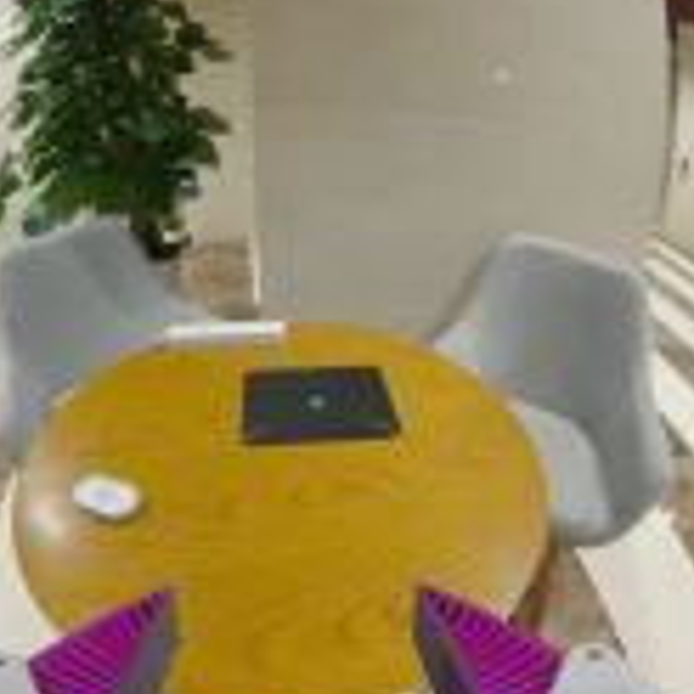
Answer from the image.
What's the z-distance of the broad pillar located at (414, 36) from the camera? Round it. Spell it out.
one hundred thirteen centimetres
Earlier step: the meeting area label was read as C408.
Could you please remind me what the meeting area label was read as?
It was C408.
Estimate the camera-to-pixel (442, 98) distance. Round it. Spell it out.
one hundred twenty-four centimetres
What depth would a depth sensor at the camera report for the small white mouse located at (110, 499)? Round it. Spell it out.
fifty-eight centimetres
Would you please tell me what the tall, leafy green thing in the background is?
It is a plant.
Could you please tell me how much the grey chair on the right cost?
I'm sorry, but the chair's price can't be told from the photo.
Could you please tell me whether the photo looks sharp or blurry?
It looks somewhat blurry.
